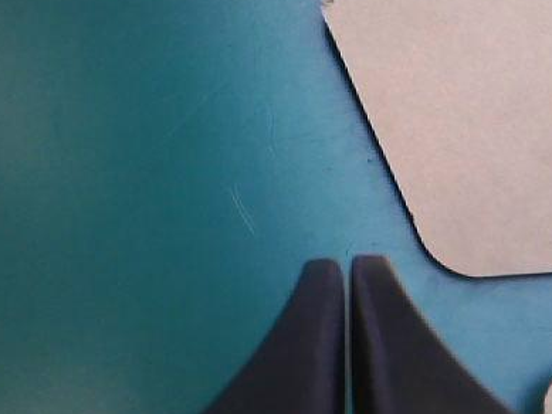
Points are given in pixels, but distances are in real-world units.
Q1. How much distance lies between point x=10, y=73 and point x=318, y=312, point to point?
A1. 7.9 inches.

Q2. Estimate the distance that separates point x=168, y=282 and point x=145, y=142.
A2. 1.9 inches.

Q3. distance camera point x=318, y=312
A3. 3.8 inches.

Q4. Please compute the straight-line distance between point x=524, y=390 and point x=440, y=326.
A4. 1.2 inches.

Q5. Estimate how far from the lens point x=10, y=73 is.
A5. 10.2 inches.

